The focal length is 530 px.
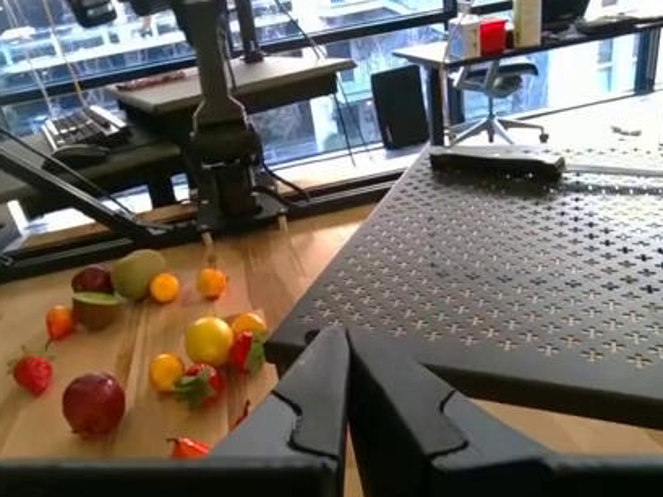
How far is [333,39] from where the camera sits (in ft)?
11.68

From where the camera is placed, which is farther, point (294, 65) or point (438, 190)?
point (294, 65)

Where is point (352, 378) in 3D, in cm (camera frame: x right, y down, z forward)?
(0.3, 2.1, 8.6)

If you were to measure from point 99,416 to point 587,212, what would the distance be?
36.9 cm

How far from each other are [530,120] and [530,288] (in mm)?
3931

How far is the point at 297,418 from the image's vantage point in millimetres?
66

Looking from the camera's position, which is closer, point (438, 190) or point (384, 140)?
point (438, 190)

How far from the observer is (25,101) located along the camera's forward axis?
10.913 feet

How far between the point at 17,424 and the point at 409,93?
3.43 metres

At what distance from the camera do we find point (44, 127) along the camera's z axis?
1214mm

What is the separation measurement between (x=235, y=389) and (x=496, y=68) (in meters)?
3.50

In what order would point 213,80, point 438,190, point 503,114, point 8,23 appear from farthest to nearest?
1. point 503,114
2. point 8,23
3. point 213,80
4. point 438,190

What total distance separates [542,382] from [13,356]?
52.4 cm

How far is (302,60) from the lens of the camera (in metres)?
1.26

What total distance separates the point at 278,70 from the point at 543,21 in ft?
6.93

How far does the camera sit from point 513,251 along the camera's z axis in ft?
0.97

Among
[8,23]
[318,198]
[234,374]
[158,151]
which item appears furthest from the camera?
[8,23]

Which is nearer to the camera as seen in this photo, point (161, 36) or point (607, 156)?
point (607, 156)

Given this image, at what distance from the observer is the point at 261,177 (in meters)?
0.83

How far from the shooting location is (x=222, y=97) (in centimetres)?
67.4

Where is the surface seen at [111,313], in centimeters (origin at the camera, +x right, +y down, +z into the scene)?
(-23.3, 6.8, 54.3)

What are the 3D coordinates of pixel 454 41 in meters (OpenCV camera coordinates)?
(0.575, -0.976, 2.517)

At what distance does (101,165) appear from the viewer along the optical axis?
3.124ft
